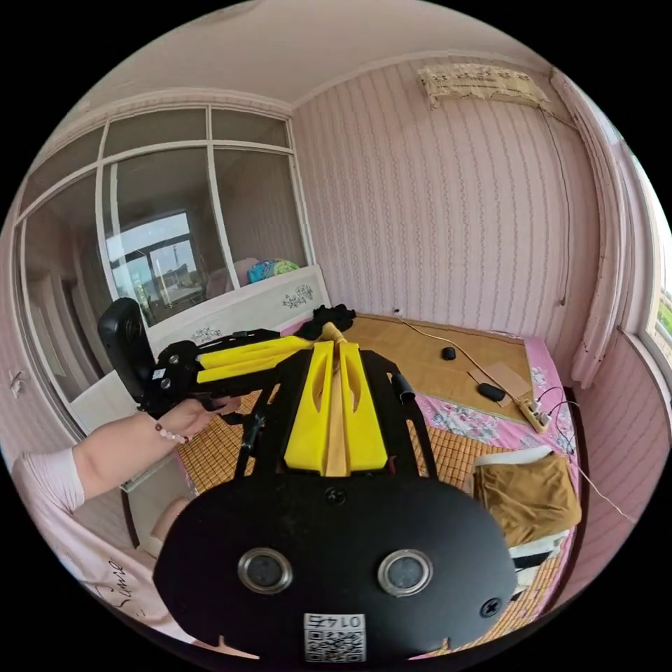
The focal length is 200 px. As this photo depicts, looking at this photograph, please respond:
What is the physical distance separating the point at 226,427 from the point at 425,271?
170.6 cm

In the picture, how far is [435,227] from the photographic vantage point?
120.2 centimetres

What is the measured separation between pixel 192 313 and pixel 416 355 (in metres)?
1.544

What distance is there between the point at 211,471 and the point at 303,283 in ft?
5.388

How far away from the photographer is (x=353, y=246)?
165.3 cm

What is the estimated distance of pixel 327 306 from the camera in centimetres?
204.7

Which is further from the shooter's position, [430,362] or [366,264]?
[366,264]

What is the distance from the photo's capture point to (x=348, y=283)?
1860 mm

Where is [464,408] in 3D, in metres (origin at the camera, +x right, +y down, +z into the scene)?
(0.582, 0.299, 0.767)

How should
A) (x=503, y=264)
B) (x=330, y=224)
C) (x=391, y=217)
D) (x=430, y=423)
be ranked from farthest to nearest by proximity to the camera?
(x=330, y=224) > (x=391, y=217) > (x=503, y=264) > (x=430, y=423)

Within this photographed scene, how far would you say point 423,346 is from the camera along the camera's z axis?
1.241 meters

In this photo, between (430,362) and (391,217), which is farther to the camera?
(391,217)

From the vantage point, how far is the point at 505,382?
0.818 metres

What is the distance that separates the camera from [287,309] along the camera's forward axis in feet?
5.616

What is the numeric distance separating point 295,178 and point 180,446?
2.378 m

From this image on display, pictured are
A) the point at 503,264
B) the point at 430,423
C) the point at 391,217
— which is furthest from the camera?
the point at 391,217

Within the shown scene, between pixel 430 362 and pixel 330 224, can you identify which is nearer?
pixel 430 362

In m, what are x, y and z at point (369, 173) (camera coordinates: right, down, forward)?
(0.255, -1.390, 1.244)

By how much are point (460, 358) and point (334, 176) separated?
5.946 feet

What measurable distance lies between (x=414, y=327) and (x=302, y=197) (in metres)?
1.674

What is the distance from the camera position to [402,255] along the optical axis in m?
1.449

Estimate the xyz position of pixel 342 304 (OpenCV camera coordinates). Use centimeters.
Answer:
(4.4, -39.1, 192.2)

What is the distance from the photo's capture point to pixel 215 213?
1172 millimetres
